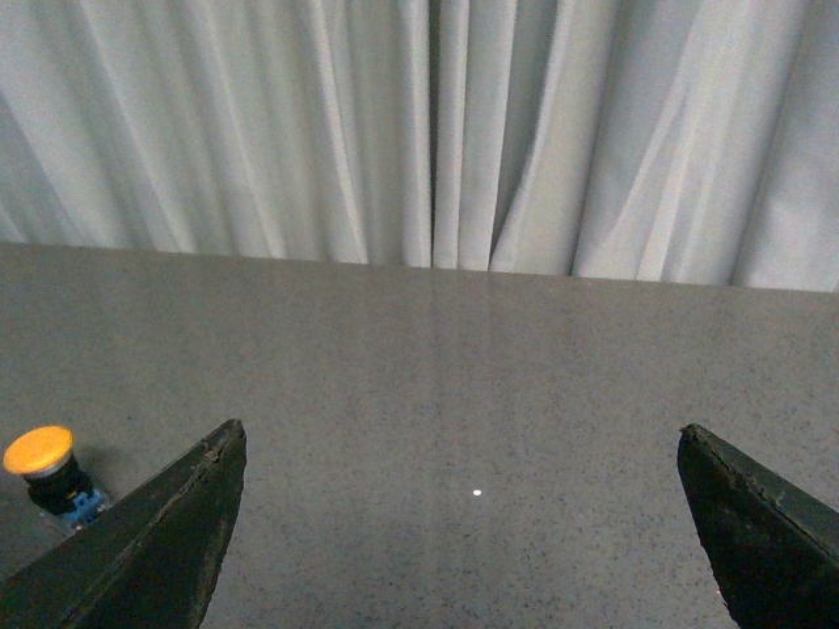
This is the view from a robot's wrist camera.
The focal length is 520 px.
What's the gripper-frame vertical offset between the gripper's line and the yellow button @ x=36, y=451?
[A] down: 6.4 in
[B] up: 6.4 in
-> A
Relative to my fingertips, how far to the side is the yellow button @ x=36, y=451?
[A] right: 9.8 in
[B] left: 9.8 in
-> B
